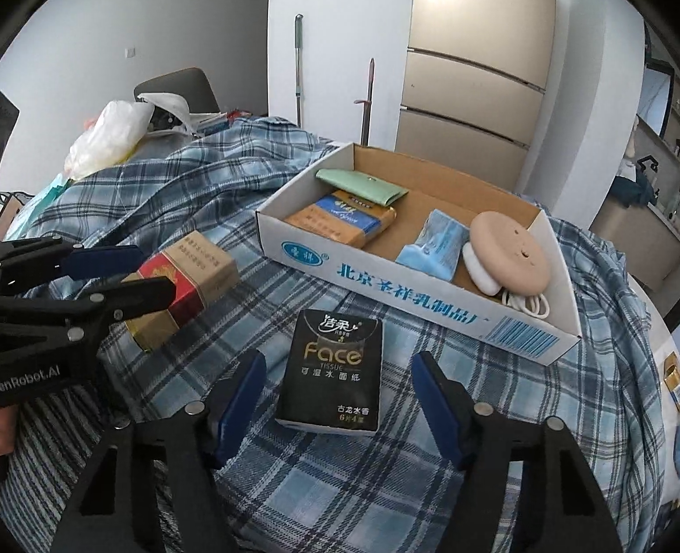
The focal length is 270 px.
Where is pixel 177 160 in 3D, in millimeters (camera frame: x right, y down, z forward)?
(-193, -140, 259)

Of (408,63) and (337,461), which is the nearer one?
(337,461)

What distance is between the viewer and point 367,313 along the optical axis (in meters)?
0.175

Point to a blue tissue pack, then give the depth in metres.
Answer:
[438, 243], 0.182 metres

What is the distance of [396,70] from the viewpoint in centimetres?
112.1

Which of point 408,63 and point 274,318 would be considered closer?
point 274,318

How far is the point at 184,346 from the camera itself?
14.7 cm

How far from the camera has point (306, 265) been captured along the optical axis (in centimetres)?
18.5

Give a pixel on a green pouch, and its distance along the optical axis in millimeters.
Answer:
(359, 186), 233 millimeters

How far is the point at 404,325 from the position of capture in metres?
0.169

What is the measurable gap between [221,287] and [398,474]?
15.8 cm

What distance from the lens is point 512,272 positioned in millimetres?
163

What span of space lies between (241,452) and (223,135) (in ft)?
1.223

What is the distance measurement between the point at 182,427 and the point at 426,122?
1080 millimetres

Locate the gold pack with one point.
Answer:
(183, 280)

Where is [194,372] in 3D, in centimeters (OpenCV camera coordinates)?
(-8.6, 5.6, 13.6)

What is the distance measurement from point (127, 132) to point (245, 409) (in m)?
0.385

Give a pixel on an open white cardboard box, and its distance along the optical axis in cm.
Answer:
(403, 293), 16.4 cm

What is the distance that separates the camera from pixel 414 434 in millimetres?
120

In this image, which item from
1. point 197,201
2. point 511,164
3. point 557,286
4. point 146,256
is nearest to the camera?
point 557,286

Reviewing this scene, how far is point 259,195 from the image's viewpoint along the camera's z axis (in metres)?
0.270
